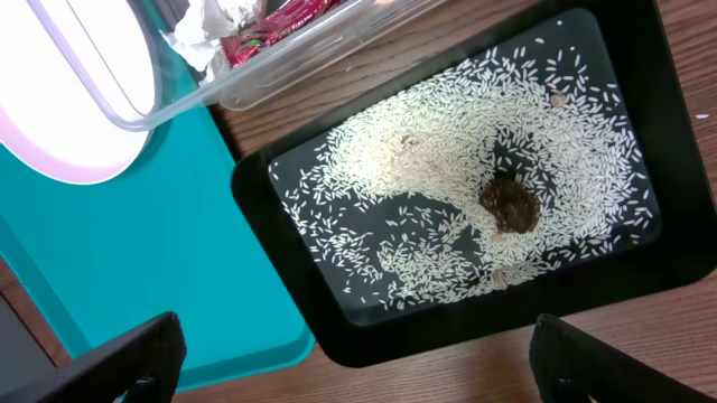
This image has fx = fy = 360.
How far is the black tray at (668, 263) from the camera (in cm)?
23.0
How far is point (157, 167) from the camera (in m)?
0.319
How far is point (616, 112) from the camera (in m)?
0.231
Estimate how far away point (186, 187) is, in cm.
31.9
